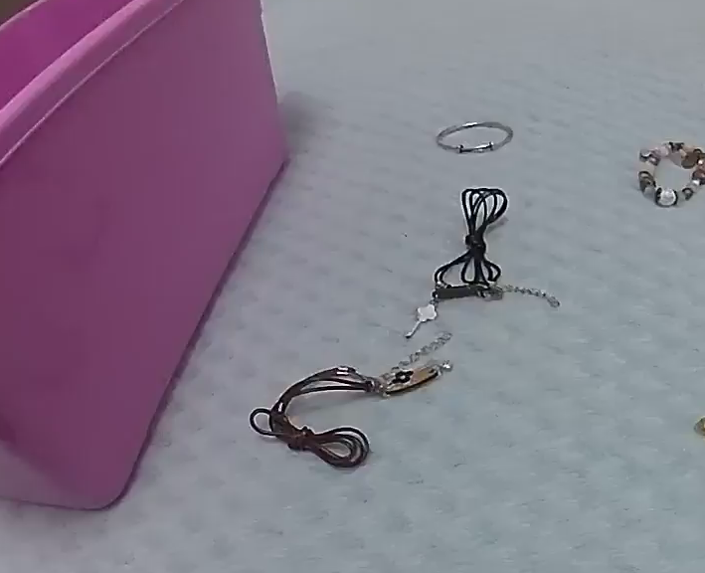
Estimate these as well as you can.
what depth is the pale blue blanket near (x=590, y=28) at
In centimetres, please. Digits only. 55.0
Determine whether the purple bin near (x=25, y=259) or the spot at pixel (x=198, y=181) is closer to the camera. purple bin near (x=25, y=259)
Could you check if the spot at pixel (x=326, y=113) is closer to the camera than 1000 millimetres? Yep
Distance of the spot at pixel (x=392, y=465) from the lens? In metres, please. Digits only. 0.262
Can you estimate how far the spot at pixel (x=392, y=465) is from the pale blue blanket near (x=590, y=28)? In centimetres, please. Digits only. 49.8
